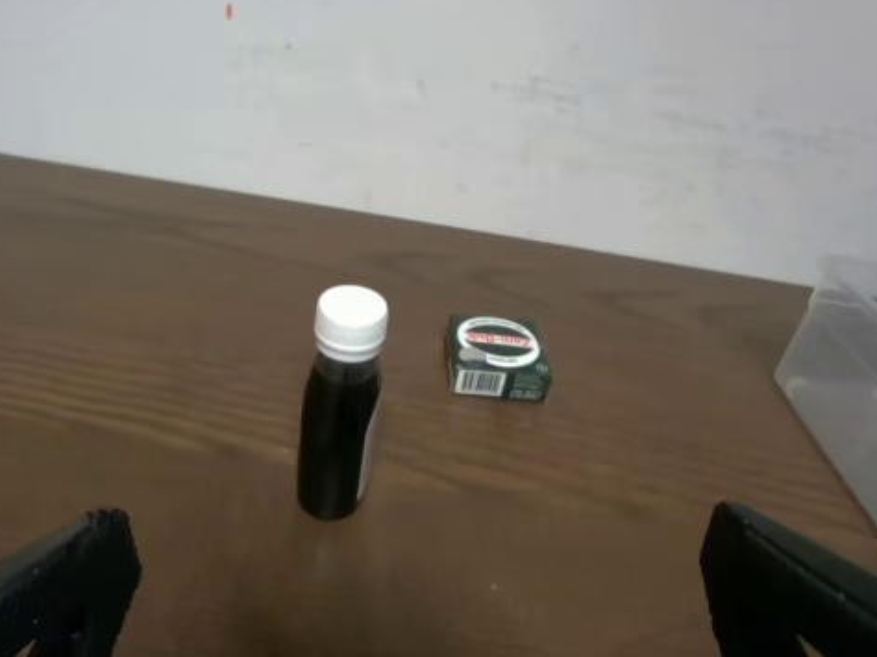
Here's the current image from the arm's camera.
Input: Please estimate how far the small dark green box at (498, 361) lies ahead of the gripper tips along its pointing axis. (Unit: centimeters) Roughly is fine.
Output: Approximately 26 cm.
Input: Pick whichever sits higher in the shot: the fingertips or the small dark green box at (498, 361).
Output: The small dark green box at (498, 361).
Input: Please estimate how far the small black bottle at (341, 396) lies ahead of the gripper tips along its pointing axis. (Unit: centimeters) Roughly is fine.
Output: Approximately 15 cm.
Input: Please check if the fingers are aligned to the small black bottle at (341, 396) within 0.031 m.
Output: No.
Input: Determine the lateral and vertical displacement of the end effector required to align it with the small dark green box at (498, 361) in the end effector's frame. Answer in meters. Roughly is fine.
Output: Right: 0.06 m and down: 0.12 m.
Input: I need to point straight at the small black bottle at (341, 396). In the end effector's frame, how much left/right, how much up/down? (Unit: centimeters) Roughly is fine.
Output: Left: 3 cm and down: 7 cm.
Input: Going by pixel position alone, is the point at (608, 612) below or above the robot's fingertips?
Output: Below.
